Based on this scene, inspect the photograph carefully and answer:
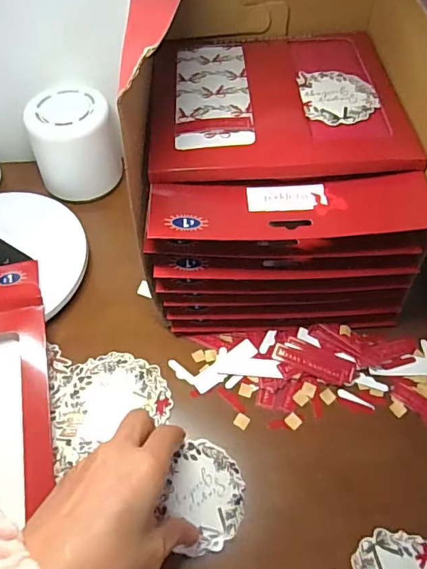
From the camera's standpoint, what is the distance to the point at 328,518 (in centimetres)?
34.2

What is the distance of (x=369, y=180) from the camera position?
341 mm

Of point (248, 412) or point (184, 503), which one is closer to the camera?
point (184, 503)

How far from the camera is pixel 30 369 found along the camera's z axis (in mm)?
361

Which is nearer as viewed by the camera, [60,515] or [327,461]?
[60,515]

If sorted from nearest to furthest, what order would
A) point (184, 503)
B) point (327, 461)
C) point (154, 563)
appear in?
point (154, 563), point (184, 503), point (327, 461)

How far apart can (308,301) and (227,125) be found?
0.515 feet

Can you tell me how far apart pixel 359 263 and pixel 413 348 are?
0.332 feet

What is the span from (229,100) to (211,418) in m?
0.25

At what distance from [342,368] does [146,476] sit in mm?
198

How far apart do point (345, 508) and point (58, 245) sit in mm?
321

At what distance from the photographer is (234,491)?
0.34 m

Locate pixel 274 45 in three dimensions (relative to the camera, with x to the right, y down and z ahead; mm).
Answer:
(53, -213, 420)

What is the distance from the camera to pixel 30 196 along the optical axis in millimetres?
466

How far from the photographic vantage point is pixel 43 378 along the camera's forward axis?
360mm

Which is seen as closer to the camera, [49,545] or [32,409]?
[49,545]

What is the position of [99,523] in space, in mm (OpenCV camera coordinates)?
(-57, 118, 237)

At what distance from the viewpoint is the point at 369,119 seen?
0.35m

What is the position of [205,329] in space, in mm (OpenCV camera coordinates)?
(-8, 39, 420)

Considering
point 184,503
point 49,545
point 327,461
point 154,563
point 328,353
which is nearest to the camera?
point 49,545

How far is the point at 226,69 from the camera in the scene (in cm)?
40.5

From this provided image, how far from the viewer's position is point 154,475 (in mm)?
267

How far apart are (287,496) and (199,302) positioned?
6.20 inches
